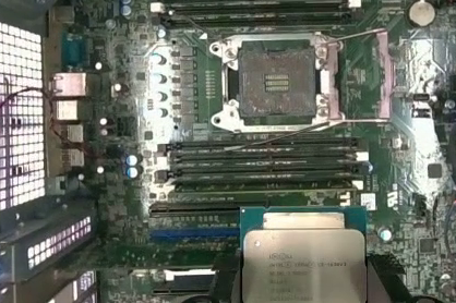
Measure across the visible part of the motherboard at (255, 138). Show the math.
Physical size: about 29.3 cm
Edges: (61, 142), (445, 136)
Apparent size = sqrt((445 - 61)^2 + (142 - 136)^2) = 384 px
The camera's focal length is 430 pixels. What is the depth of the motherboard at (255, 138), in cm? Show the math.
Distance from the camera = focal length * physical size / apparent size = 430 * 29.3 / 384 = 32.8 cm
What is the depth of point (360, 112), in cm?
33.8
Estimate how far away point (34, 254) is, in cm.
24.5
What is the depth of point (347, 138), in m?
0.334
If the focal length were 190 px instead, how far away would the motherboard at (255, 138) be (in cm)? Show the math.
Distance from the camera = focal length * physical size / apparent size = 190 * 29.3 / 384 = 14.5 cm
